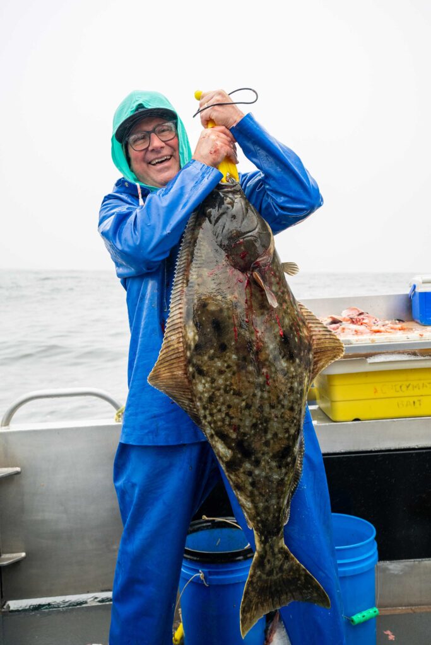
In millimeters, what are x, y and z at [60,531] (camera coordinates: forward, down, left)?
(3529, 1311, 969)

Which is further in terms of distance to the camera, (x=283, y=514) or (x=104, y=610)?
(x=104, y=610)

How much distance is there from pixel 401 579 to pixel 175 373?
2.53m

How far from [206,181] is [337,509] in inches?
95.2

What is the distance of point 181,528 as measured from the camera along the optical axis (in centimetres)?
226

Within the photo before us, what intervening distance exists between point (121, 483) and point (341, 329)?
203cm

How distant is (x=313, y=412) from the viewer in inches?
148

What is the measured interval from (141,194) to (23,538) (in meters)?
2.36

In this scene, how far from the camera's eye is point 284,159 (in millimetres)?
1985

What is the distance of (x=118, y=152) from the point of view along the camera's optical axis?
250cm

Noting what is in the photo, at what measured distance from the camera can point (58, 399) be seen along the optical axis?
40.3 feet

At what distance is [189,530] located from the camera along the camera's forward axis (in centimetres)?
299

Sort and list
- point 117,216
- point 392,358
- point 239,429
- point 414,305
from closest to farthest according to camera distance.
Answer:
point 239,429 → point 117,216 → point 392,358 → point 414,305

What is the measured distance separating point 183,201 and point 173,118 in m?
0.87

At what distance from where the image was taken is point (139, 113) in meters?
2.36

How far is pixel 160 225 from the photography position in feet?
6.02

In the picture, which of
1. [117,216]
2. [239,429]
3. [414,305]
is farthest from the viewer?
[414,305]

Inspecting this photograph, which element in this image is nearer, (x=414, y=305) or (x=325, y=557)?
(x=325, y=557)

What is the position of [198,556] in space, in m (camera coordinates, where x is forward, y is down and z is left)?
(2.62, 1.09, 0.08)

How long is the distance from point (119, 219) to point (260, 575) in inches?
52.1

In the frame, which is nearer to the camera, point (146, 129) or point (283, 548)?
point (283, 548)

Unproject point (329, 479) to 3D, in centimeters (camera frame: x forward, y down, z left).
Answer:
(340, 95, -69)

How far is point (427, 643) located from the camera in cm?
301
